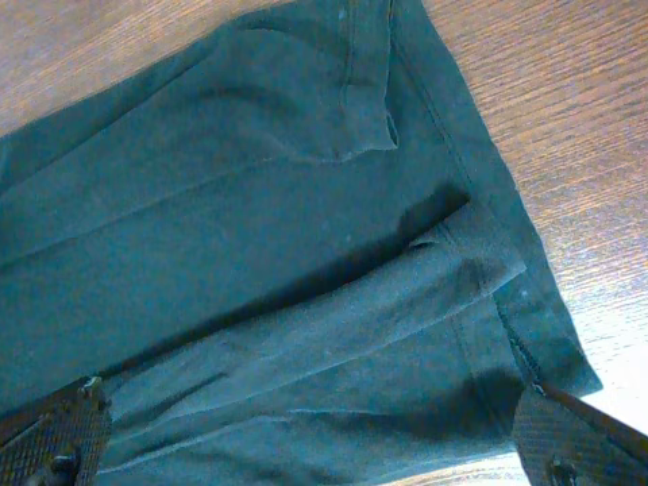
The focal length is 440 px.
What's the distance from my viewpoint to pixel (37, 196)? Reply in plain English. Estimated at 290mm.
What's the distance from my viewpoint to pixel (350, 424)? Reply in plain English. Estimated at 257mm.
What's the distance from my viewpoint to pixel (332, 131)? Reply in plain English. Estimated at 253mm.
What's the distance from my viewpoint to pixel (27, 126)? Reply in plain English. Estimated at 289mm.
What's the distance from my viewpoint to pixel (505, 377)? Reply in plain English. Estimated at 240mm.
What's the distance from my viewpoint to pixel (593, 24)? Reply in plain English. Estimated at 228mm.
